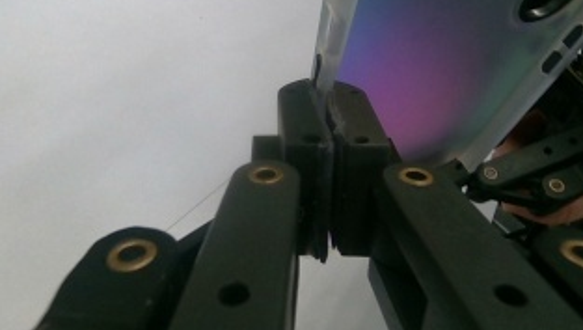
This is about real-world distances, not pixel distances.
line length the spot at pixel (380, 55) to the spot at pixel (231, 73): 271 mm
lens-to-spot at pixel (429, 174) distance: 78 mm
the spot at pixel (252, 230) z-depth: 65 mm
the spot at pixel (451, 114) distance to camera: 134 mm
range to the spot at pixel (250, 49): 393 mm
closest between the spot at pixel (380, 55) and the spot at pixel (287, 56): the spot at pixel (380, 55)
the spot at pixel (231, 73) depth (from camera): 364 mm
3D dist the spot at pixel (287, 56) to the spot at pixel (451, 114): 298 mm
